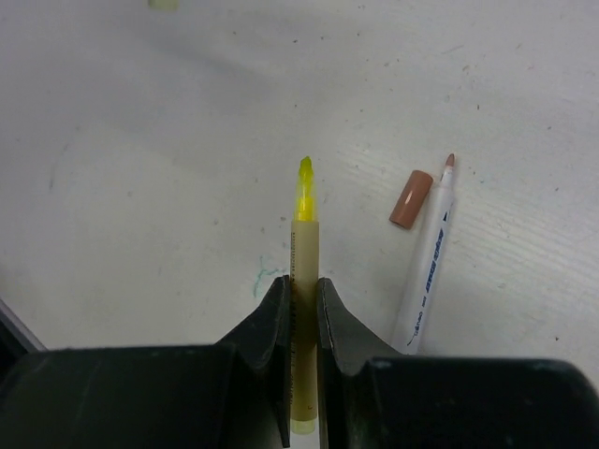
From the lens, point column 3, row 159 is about 35.2cm away.
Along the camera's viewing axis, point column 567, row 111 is 17.9cm out.
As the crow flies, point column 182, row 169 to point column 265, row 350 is 21.5cm.
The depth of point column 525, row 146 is 18.4cm.
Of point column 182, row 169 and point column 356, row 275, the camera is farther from point column 182, row 169.
